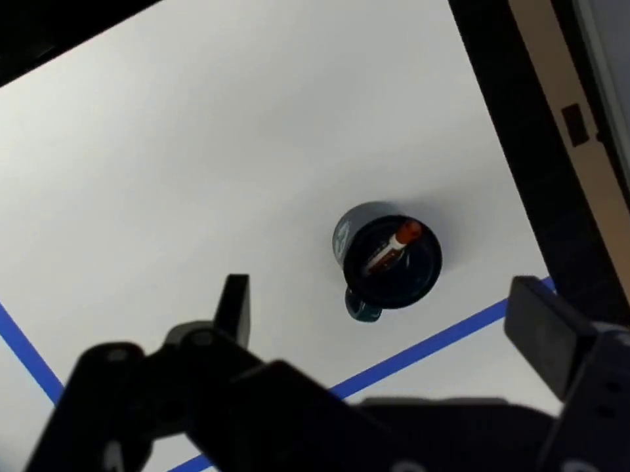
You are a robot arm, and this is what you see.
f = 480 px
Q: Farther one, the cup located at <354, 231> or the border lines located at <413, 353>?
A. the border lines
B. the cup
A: A. the border lines
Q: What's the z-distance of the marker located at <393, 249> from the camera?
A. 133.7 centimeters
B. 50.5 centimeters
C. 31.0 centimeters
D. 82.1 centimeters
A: B. 50.5 centimeters
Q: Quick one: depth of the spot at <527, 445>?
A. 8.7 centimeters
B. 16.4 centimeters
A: A. 8.7 centimeters
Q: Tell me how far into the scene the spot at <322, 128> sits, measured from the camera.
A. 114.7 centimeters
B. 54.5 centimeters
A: B. 54.5 centimeters
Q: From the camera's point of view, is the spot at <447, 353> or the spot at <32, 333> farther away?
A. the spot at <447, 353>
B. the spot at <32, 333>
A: A. the spot at <447, 353>
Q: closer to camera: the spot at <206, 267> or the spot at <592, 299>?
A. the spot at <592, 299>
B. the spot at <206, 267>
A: B. the spot at <206, 267>
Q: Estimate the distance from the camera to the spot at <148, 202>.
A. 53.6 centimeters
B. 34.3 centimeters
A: A. 53.6 centimeters
